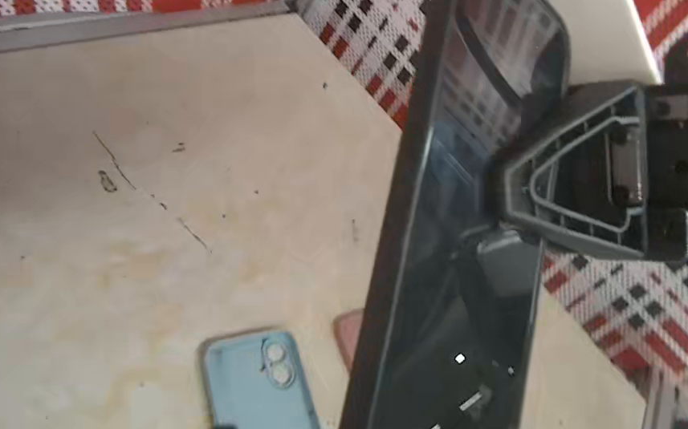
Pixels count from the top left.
[request] Tell me which of point x=579, y=139 and point x=433, y=143 sits nearer to the lens.
[reply] point x=433, y=143
[request] Depth reading at point x=30, y=170?
[reply] 19.0in
[request] In this photo, does point x=126, y=377 lie less than 20in from the point the shot was taken from? Return a boolean.
[reply] true
[request] Point x=579, y=139 and point x=433, y=143: distance?
[reply] 2.5in
[request] Of point x=108, y=199 and point x=525, y=203, which is a longer way from the camera?
[reply] point x=108, y=199
[request] Depth reading at point x=390, y=41?
[reply] 31.0in
[request] Any idea how far point x=108, y=199 is from point x=390, y=41?
[reply] 17.7in
[request] Based on this photo, what's the distance between point x=126, y=377 and point x=525, y=203?
[reply] 13.7in
